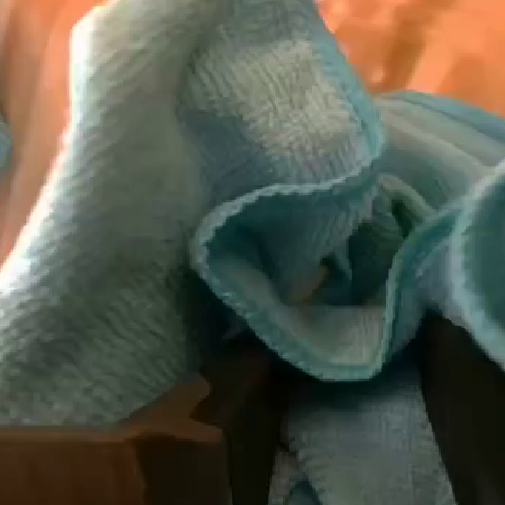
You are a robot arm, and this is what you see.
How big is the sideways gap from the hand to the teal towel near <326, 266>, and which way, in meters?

Left by 0.008 m

